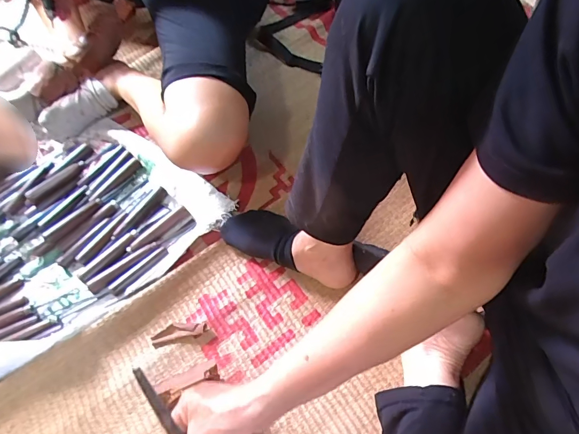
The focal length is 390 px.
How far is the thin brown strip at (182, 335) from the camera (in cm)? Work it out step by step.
Edges: (150, 338), (214, 333)
True size ≈ 9.3 cm
Apparent size = √((214 − 150)² + (338 − 333)²) = 64 px
Depth = focal length × true size / apparent size = 390 × 9.3 / 64 = 56.7 cm
